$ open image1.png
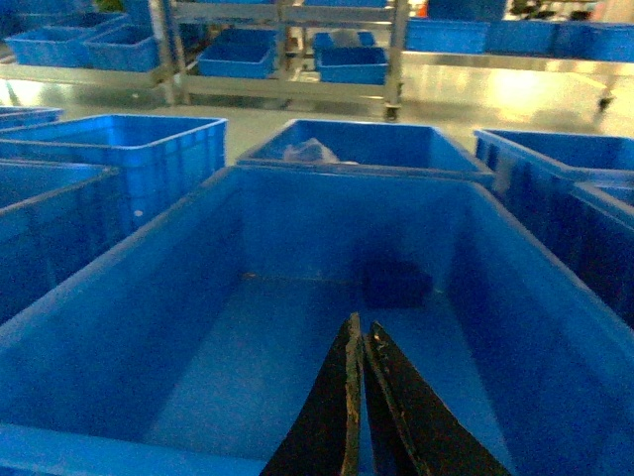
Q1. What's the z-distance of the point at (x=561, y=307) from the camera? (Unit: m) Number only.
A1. 0.266

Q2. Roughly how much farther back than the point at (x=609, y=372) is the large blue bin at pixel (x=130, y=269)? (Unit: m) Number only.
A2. 0.069

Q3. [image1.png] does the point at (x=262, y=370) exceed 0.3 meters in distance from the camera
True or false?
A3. true

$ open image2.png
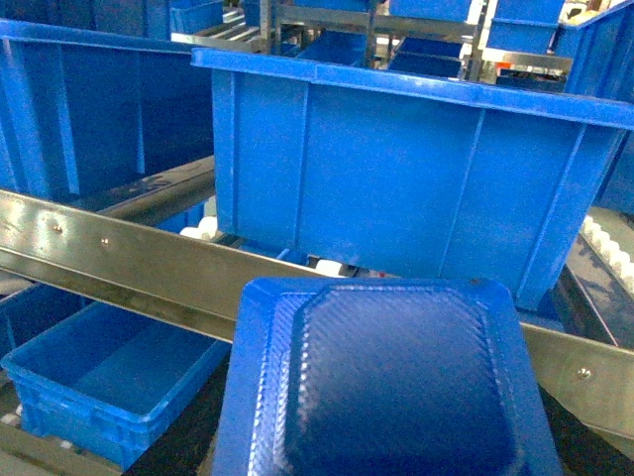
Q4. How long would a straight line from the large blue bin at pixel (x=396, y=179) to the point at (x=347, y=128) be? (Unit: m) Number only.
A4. 0.058

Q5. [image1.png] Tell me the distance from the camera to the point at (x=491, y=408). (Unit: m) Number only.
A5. 0.360

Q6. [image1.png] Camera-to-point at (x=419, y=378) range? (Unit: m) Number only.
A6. 0.078

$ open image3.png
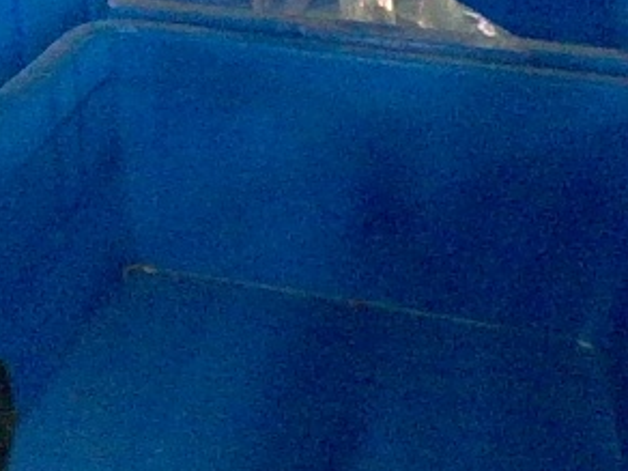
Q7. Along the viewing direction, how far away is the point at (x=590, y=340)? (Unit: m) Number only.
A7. 0.485

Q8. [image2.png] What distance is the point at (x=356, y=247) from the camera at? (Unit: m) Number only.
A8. 0.368

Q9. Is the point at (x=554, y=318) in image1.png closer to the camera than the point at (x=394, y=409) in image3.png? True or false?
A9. true

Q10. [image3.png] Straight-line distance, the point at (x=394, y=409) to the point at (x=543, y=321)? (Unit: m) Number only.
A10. 0.103

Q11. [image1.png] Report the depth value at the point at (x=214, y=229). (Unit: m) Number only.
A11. 0.449

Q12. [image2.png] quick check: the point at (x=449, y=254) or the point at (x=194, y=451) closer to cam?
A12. point at (x=194, y=451)

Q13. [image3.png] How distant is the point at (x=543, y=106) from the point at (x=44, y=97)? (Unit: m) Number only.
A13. 0.245

